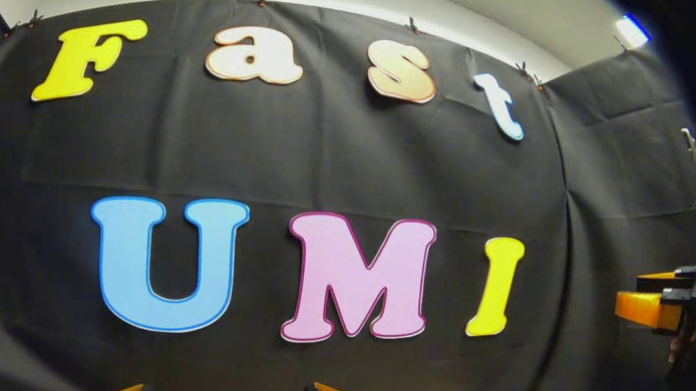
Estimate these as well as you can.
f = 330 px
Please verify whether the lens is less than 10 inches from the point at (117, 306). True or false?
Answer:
False
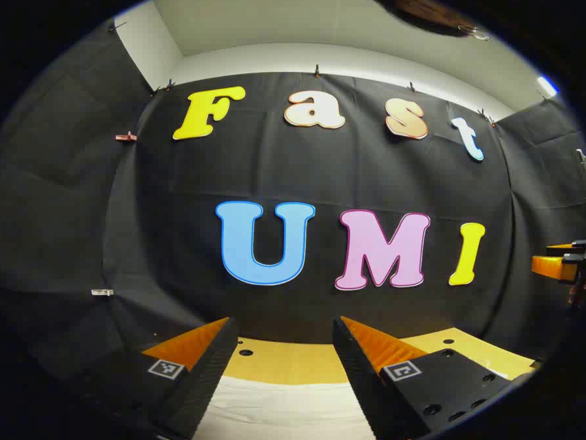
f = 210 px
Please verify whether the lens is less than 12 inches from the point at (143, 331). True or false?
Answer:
False
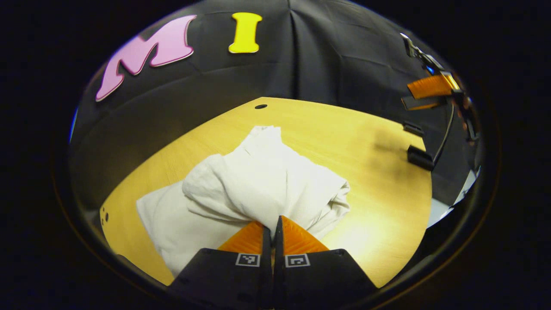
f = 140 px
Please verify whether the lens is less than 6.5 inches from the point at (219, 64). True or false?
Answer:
False
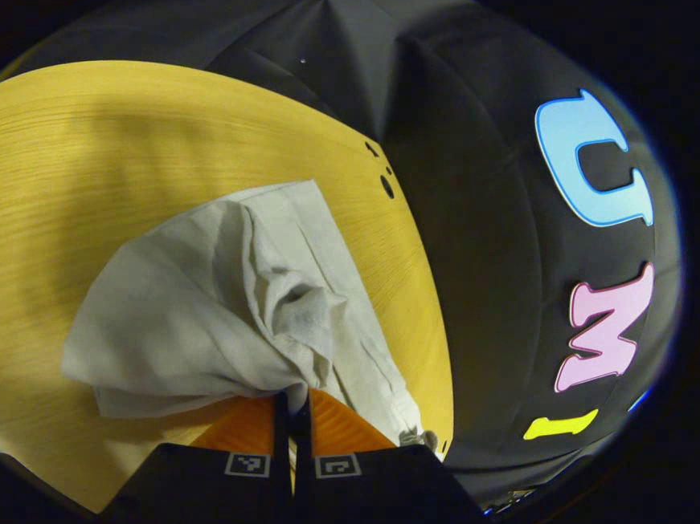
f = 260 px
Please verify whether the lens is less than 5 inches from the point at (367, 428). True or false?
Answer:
True
